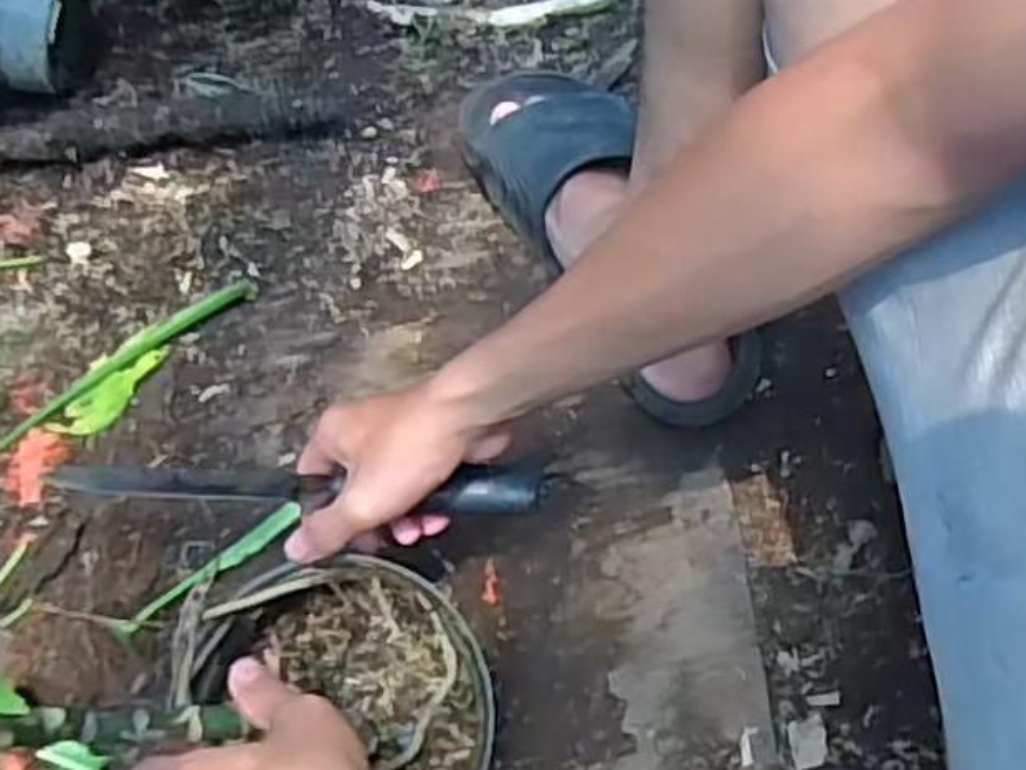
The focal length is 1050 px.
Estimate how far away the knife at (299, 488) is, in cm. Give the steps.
Edge pixels: (62, 488), (545, 488)
Physical size across the view ≈ 25.9 cm
Size in the image = 545 − 62 = 483 px
Distance from the camera = focal length × physical size / size in the image = 1050 × 25.9 / 483 = 56.3 cm
